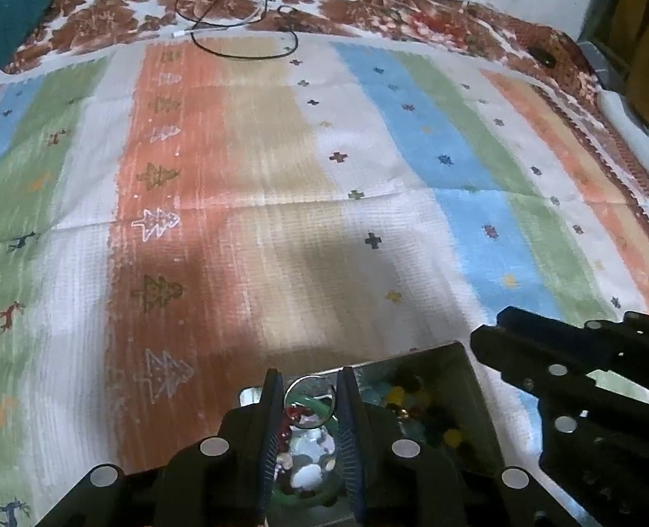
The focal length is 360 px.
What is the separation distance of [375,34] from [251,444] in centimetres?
77.3

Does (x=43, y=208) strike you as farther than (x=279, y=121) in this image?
No

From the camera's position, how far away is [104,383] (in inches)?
8.01

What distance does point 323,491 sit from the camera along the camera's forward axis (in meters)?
0.195

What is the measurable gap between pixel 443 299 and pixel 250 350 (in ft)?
0.555

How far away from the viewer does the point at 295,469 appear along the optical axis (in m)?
0.199

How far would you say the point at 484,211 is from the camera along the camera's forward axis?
1.243 ft

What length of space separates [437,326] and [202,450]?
250 mm

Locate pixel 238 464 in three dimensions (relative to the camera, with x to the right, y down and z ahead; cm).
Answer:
(-1.9, 4.4, 7.0)

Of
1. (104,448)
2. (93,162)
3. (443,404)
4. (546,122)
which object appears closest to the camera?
(104,448)

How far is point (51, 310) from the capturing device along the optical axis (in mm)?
224

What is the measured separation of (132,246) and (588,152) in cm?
82.8

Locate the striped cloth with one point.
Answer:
[244, 199]

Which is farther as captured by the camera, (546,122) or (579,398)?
(546,122)

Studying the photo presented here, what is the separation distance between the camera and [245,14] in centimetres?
58.5

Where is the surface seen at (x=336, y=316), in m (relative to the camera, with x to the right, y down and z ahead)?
(0.010, 0.041, 0.278)

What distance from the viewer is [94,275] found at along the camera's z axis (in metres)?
0.249

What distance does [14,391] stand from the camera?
0.181 m

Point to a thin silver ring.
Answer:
[310, 405]
